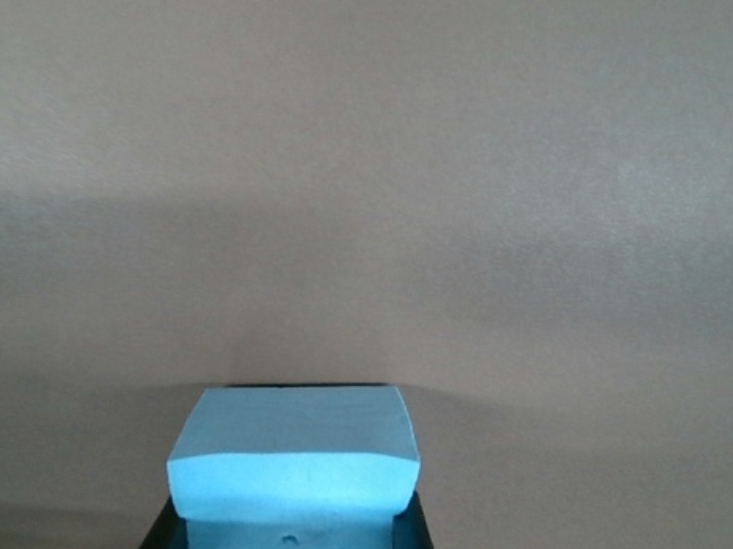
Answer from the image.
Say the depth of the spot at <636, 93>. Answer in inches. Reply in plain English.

Approximately 7.7 inches.

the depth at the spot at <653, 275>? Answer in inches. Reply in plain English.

7.9 inches from the camera.

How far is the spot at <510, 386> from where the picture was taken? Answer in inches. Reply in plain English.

8.0 inches from the camera.

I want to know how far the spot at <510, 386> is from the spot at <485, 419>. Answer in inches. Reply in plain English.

Just about 0.5 inches.

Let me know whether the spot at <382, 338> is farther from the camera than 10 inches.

No.

